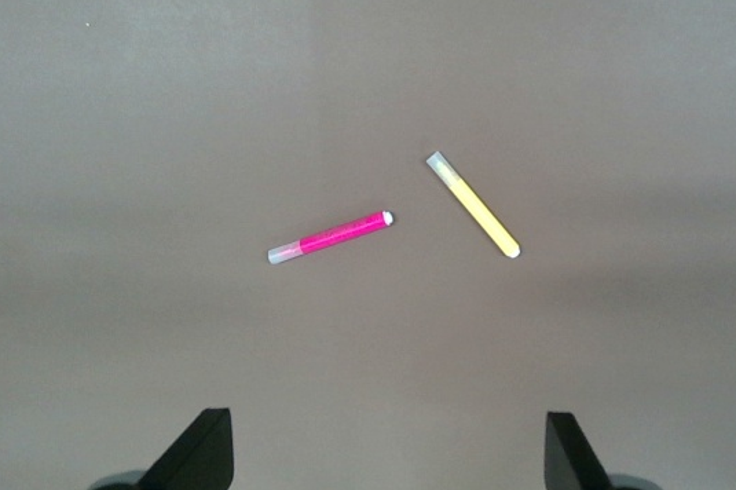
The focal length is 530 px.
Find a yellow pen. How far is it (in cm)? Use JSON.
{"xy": [440, 165], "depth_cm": 51.9}
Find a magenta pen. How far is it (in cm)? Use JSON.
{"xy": [361, 227], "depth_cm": 54.3}
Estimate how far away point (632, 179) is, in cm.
52.6
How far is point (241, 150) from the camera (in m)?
0.529
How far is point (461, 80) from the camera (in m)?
0.506
